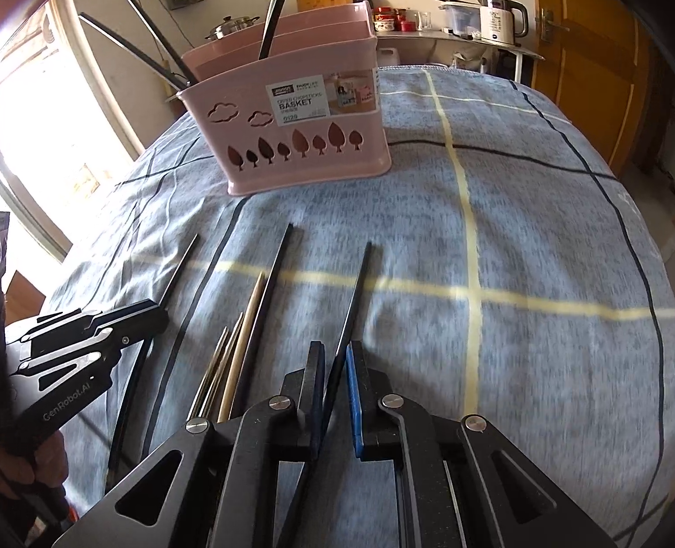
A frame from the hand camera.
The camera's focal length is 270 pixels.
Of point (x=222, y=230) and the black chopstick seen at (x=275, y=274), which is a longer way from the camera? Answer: Looks like point (x=222, y=230).
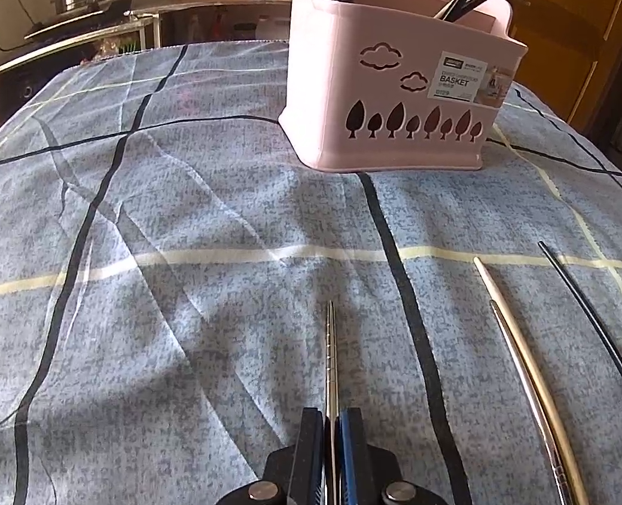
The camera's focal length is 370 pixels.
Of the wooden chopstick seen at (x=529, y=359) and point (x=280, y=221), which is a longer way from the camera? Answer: Looks like point (x=280, y=221).
